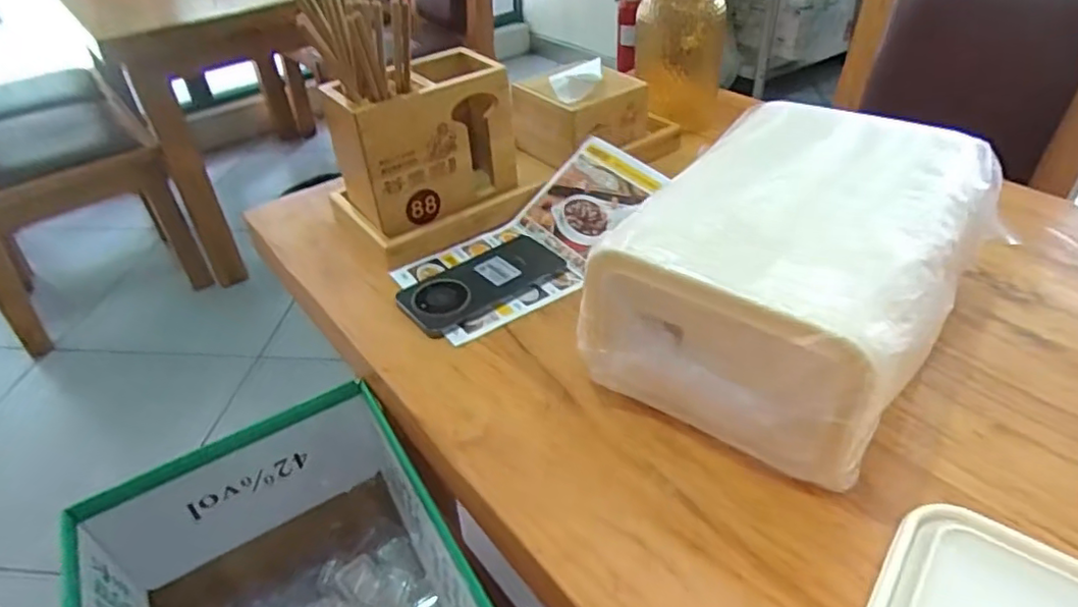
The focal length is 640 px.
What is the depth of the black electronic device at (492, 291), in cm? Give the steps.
Edge pixels: (410, 319), (555, 253)
Actual span: about 15.4 cm
Span in pixels = sqrt((555 - 410)^2 + (319 - 253)^2) = 159 px
Depth = focal length * actual span / span in pixels = 640 * 15.4 / 159 = 62.0 cm
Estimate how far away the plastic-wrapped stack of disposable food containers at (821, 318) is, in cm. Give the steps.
Edge pixels: (915, 122), (708, 435)
Actual span: about 29.6 cm
Span in pixels = sqrt((915 - 708)^2 + (435 - 122)^2) = 375 px
Depth = focal length * actual span / span in pixels = 640 * 29.6 / 375 = 50.5 cm
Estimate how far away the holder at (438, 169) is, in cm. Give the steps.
Edge pixels: (332, 200), (517, 150)
Actual span: about 20.0 cm
Span in pixels = sqrt((517 - 332)^2 + (200 - 150)^2) = 192 px
Depth = focal length * actual span / span in pixels = 640 * 20.0 / 192 = 66.7 cm
